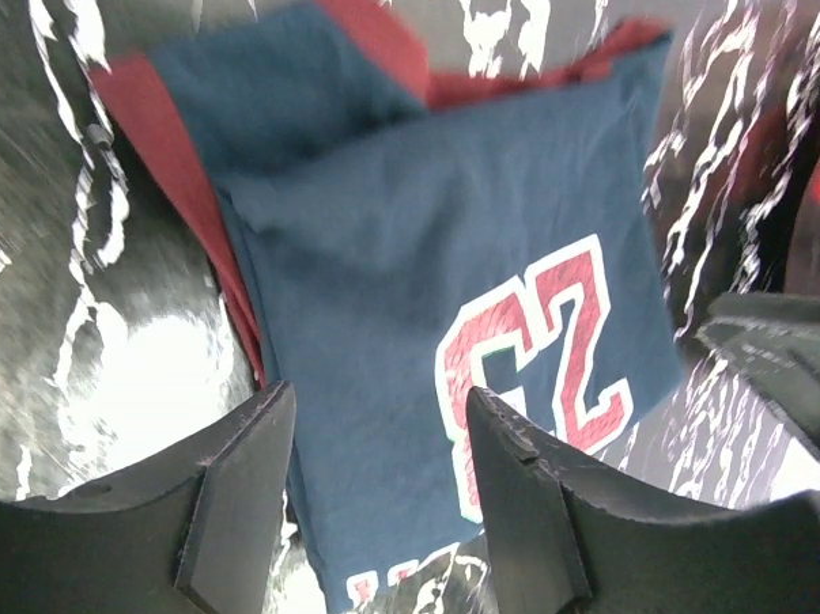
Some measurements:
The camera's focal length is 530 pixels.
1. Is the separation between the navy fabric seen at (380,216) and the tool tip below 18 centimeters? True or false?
True
